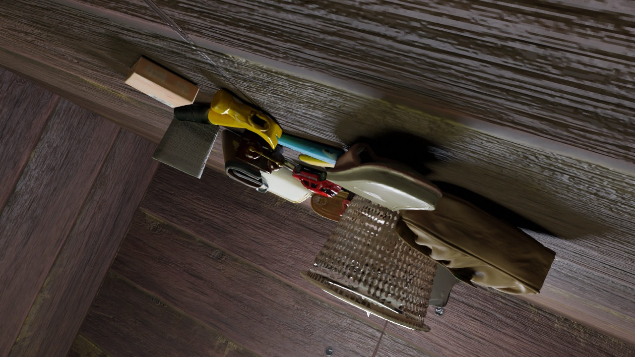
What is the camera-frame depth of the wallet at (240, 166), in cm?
90.7
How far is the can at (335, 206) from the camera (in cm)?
108.8
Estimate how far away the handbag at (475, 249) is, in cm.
61.4
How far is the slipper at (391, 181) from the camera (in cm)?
54.7
